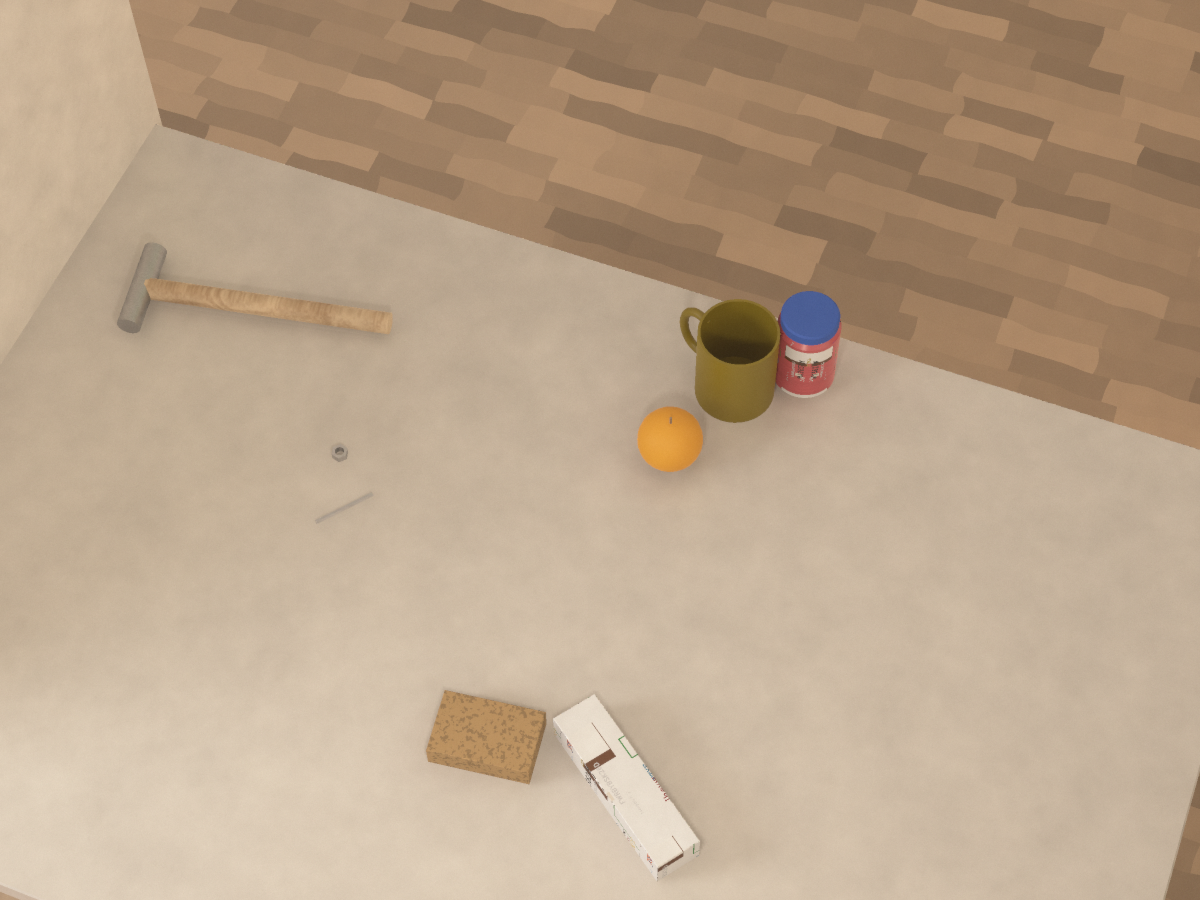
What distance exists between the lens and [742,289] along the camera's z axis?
3.686 m

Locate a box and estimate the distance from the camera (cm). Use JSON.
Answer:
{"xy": [486, 737], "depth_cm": 223.9}

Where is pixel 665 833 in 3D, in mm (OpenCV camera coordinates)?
(64, 373, 2174)

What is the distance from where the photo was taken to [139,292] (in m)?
2.537

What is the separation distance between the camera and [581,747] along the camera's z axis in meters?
2.222

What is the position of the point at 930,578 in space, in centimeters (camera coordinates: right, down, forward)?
(35.0, 13.6, 236.4)

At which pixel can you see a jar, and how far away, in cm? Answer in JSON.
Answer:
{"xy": [808, 344], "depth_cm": 239.5}

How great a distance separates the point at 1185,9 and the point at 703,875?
7.796 ft

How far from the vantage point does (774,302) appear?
3.672m

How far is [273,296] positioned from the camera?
2.536m

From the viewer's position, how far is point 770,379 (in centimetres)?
242.9

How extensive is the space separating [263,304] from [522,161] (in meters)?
1.367

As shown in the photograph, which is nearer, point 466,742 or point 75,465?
point 466,742

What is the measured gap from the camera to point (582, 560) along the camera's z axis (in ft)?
7.803

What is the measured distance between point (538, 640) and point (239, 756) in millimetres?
328

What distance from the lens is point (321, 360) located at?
2.517 metres

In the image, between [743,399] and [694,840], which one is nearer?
[694,840]

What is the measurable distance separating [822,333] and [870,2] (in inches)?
70.29

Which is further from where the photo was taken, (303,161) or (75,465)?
(303,161)
